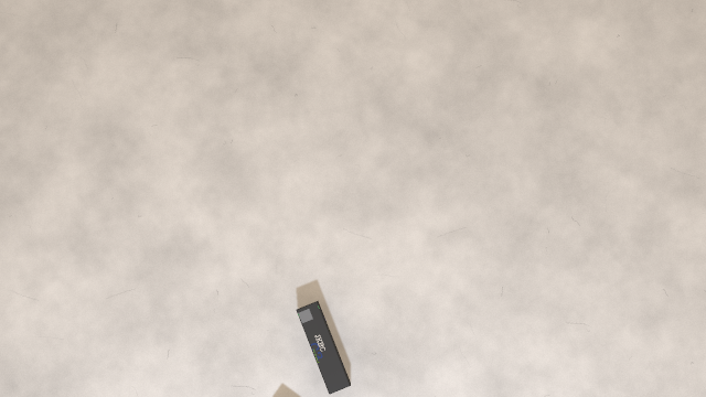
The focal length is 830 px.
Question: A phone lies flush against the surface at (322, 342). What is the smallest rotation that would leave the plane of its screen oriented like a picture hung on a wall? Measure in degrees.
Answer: 90°

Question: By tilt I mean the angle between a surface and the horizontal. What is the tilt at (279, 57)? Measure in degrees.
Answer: 0°

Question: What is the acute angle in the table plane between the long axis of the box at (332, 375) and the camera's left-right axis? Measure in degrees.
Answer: 68°

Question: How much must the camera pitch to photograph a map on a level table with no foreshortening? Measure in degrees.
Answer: 6°

